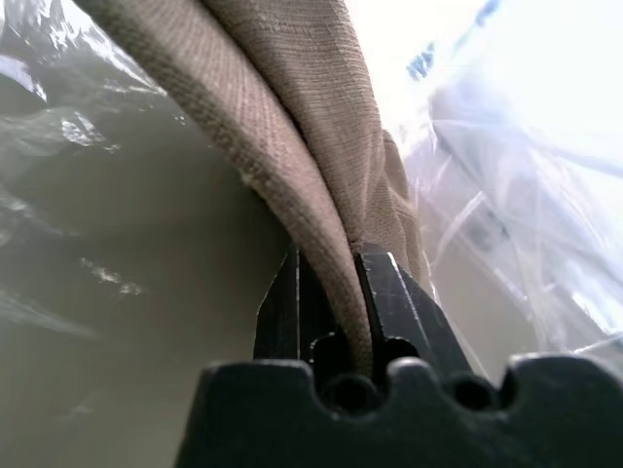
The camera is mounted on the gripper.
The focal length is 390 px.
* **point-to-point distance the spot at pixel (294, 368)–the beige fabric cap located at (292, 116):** 0.05 m
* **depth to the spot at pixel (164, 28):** 0.07 m
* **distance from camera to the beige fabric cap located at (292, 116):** 0.08 m
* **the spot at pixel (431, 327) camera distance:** 0.06 m
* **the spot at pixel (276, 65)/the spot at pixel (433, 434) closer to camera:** the spot at pixel (433, 434)
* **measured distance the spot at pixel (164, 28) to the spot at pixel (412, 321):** 0.07 m
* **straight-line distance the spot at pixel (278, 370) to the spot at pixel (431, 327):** 0.03 m
